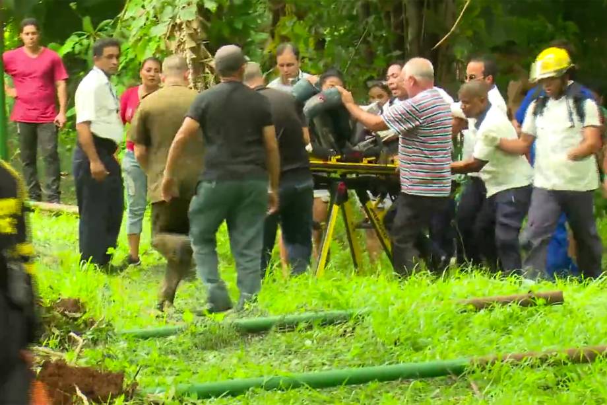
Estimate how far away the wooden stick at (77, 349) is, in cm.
1188.3
